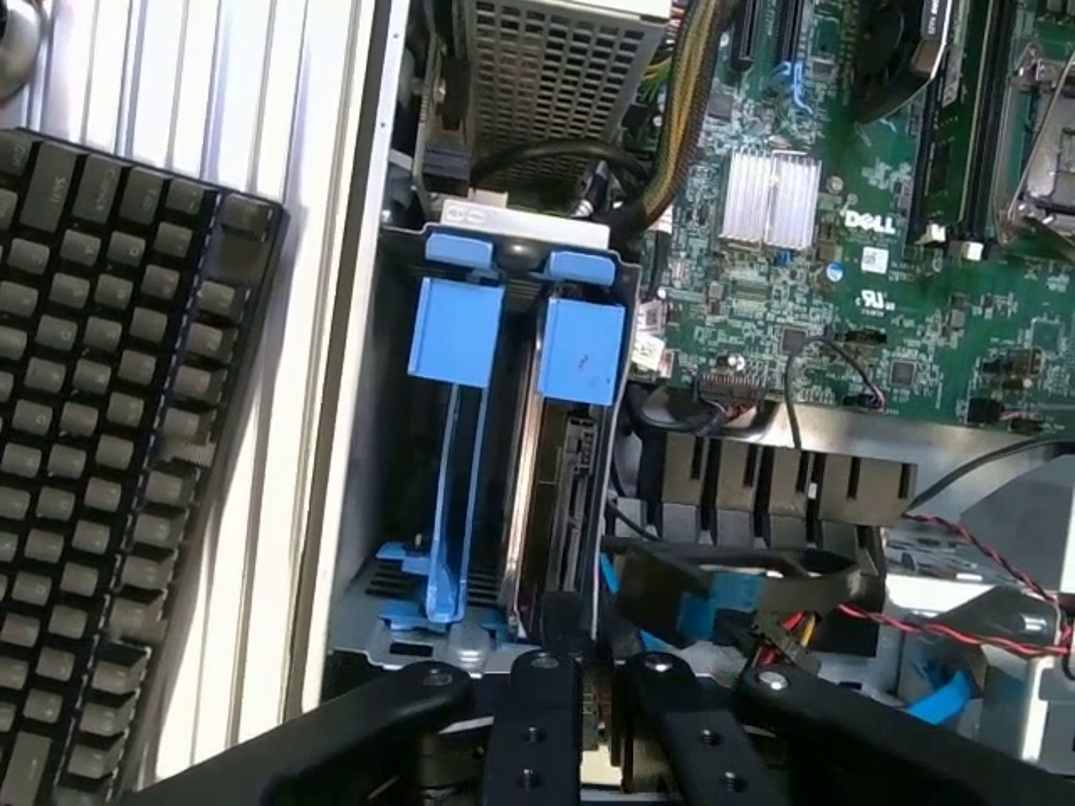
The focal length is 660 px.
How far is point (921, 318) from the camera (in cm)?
32.7
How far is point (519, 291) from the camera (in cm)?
19.8
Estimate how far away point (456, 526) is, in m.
0.211
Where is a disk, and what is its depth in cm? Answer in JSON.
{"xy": [565, 506], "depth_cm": 18.3}
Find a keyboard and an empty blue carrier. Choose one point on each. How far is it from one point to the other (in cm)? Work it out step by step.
Keyboard: at (101, 471), depth ~ 28.8 cm
Empty blue carrier: at (459, 360), depth ~ 17.3 cm
Gap across the image ~ 17.6 cm
Depth gap = 28.8 - 17.3 = 11.5 cm
Straight-line distance = sqrt(gap across the image**2 + depth gap**2) = sqrt(17.6**2 + 11.5**2) = 21.0 cm
